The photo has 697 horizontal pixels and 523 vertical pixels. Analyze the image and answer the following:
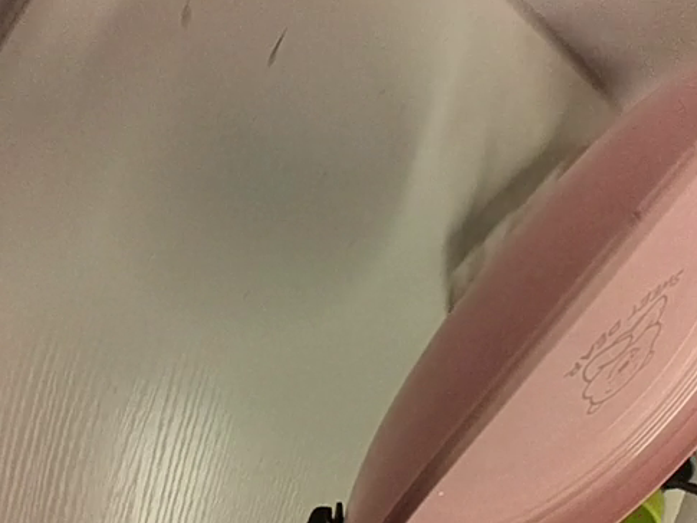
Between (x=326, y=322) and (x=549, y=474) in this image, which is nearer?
(x=549, y=474)

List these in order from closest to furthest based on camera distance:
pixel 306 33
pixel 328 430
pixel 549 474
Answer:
1. pixel 549 474
2. pixel 306 33
3. pixel 328 430

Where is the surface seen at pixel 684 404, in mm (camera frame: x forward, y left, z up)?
(172, -146, -61)

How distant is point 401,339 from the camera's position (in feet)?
1.06

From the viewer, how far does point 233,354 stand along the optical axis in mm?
267

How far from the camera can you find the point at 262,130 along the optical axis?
265 millimetres

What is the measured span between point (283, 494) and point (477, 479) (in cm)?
20.7

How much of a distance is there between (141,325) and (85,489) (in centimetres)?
10.2

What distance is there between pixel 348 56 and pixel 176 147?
0.12 metres

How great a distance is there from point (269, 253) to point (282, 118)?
0.08 m

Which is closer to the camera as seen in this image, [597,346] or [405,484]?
[405,484]

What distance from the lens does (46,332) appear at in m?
0.21

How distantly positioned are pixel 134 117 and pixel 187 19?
0.06m

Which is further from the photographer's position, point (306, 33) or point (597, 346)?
point (306, 33)

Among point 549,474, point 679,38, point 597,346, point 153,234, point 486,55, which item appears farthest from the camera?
point 679,38

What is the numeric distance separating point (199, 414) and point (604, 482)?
0.691 ft

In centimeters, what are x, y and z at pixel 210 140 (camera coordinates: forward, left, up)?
(25.1, 7.4, 6.5)

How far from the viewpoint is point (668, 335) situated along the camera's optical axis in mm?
140

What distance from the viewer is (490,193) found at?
13.96 inches

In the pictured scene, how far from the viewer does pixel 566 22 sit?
0.40m

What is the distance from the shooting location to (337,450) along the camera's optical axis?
305 millimetres

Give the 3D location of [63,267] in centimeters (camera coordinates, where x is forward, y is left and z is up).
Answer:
(21.8, 14.3, -0.2)

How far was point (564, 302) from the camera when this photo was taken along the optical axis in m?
0.05
